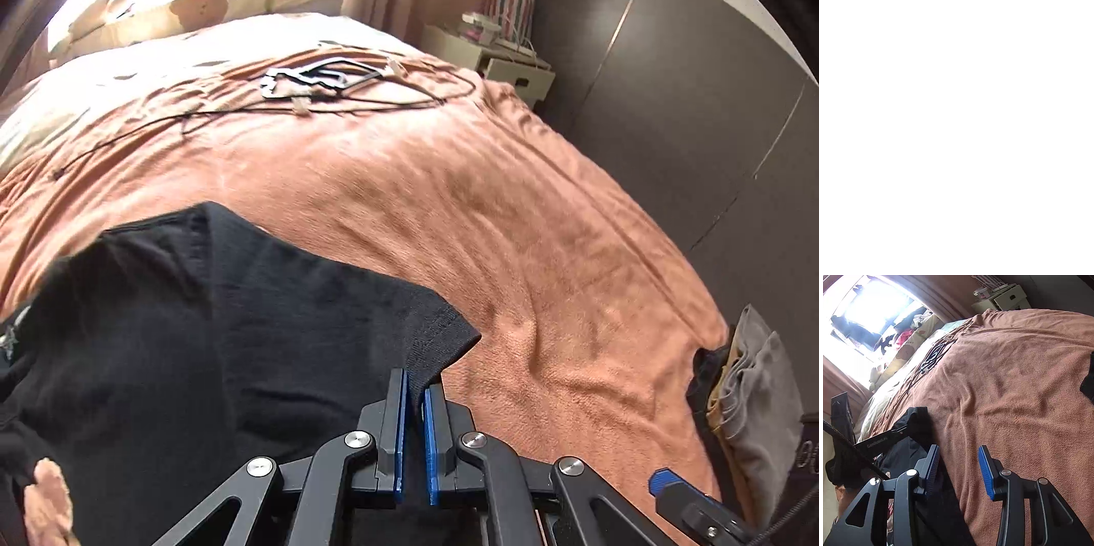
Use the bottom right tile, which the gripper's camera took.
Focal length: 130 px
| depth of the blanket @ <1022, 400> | 17.1 centimeters. |
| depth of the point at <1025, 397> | 16.9 centimeters. |
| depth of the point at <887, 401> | 85.7 centimeters. |
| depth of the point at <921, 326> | 114.2 centimeters. |
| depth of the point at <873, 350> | 130.5 centimeters. |
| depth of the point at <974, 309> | 105.4 centimeters. |
